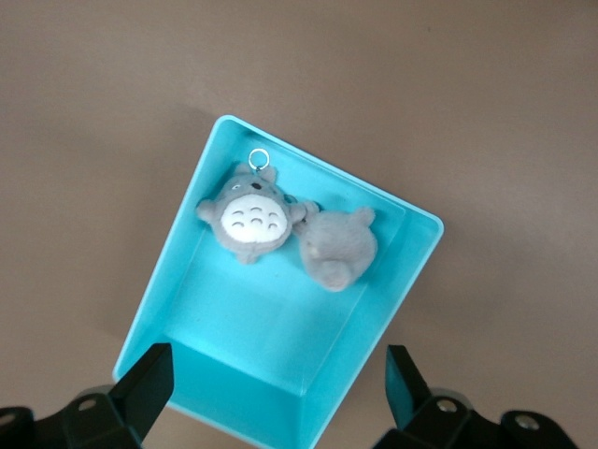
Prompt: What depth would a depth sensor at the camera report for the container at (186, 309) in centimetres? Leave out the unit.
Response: 49.0

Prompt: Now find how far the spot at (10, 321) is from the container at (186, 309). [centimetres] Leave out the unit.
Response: 25.5

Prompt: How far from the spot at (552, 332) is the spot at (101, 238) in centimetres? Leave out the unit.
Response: 61.1

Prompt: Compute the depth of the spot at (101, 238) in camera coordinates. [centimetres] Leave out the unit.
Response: 47.3

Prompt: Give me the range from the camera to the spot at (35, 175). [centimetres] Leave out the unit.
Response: 45.8

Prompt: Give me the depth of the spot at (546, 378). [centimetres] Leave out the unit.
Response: 49.4

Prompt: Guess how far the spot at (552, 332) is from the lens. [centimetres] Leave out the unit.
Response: 47.8

